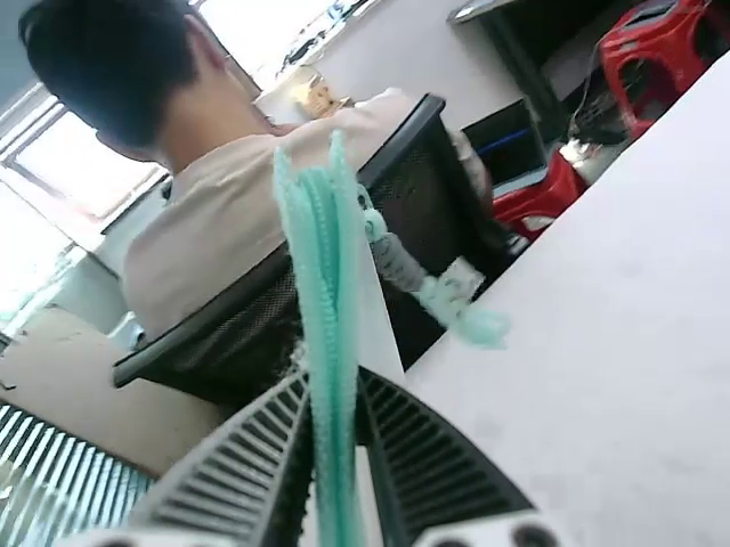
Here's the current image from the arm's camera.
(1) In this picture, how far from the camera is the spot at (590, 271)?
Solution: 43.6 cm
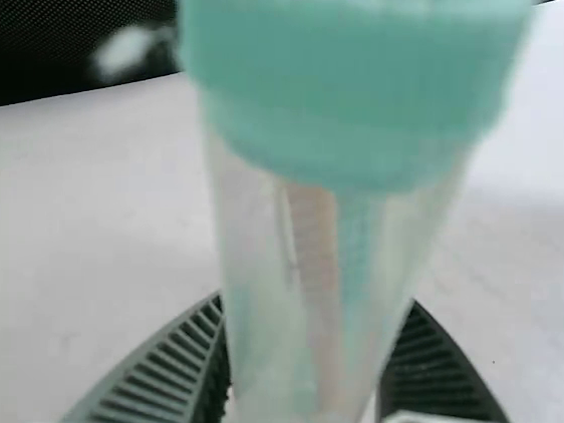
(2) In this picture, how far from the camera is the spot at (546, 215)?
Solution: 30.7 cm
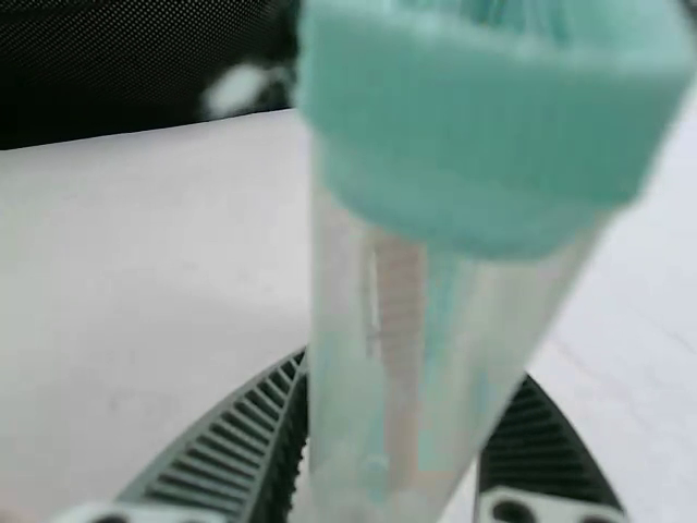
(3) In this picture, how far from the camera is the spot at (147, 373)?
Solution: 25.9 cm
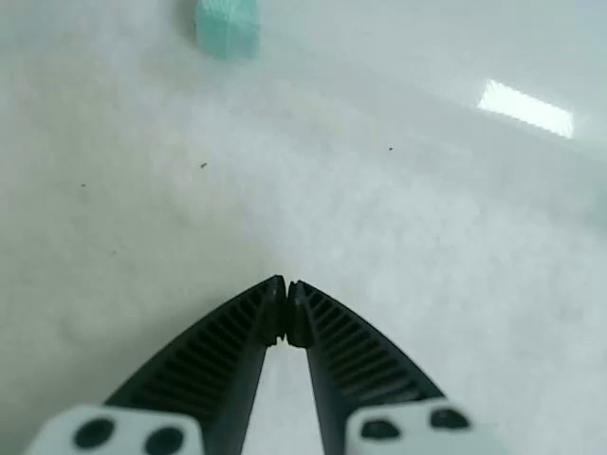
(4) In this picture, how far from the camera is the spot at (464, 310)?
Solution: 17.4 cm
